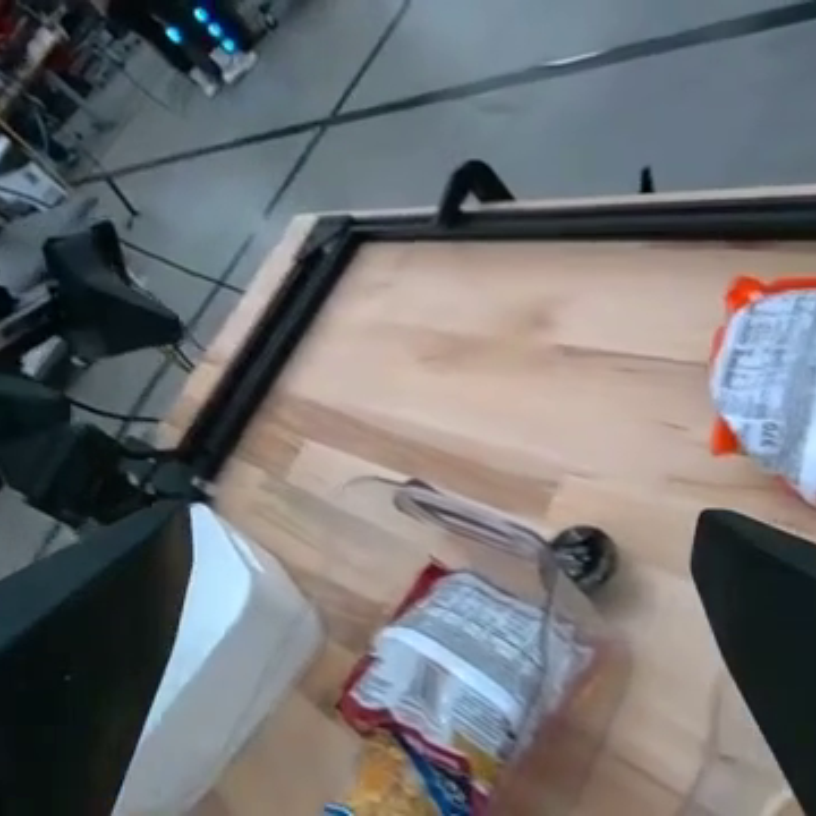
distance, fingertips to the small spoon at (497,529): 15 in
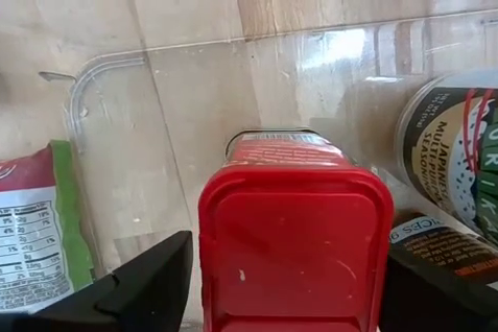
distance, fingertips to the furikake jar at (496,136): 3 in
